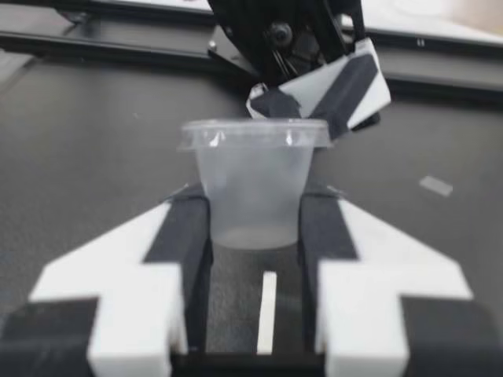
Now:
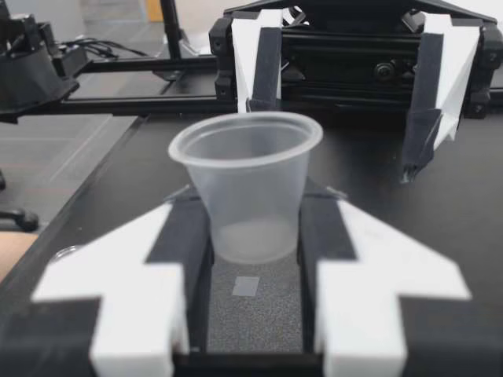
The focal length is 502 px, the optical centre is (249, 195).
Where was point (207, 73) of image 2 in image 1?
[117, 20]
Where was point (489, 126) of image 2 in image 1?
[391, 110]
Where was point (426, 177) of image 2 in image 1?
[327, 153]
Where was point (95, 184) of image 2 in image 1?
out of view
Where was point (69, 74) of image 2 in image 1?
out of view
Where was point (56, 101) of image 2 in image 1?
out of view
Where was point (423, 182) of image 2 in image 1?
[323, 158]
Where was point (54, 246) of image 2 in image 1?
out of view
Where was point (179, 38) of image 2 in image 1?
out of view
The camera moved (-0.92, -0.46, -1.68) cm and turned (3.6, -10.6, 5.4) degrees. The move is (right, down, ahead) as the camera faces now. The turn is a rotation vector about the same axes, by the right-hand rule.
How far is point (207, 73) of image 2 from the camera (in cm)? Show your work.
In image 1: (117, 20)
Lens distortion: small
With the camera's turn undone = (117, 20) rotated by (-3.6, 10.6, -5.4) degrees = (201, 68)
Shift in x = 201 - 207 = -6 px, too small to triangulate
Estimated depth ≈ 82.5 cm
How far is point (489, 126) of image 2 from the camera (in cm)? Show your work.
In image 1: (391, 110)
Lens distortion: small
With the camera's turn undone = (391, 110) rotated by (-3.6, 10.6, -5.4) degrees = (488, 119)
Shift in y = 119 - 126 = -7 px, too small to triangulate
Estimated depth ≈ 57.4 cm
